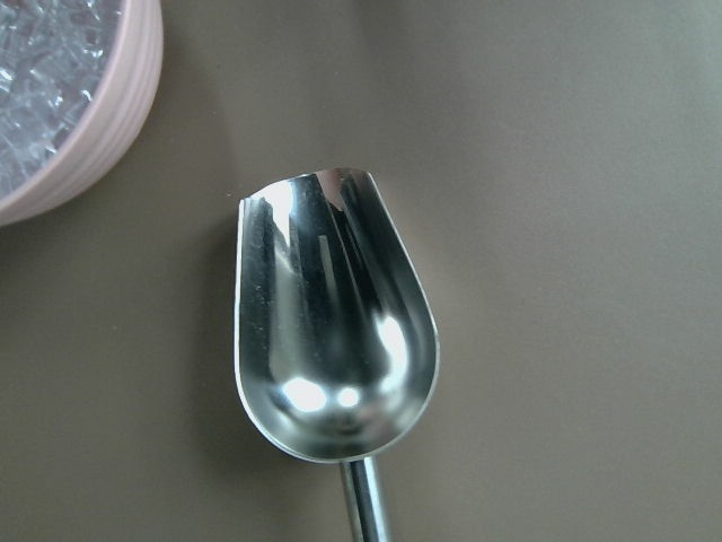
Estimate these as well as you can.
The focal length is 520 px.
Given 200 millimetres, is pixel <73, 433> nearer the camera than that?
no
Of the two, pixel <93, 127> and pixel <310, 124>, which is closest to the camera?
pixel <93, 127>
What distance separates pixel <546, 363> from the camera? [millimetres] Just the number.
275
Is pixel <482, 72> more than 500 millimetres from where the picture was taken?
no
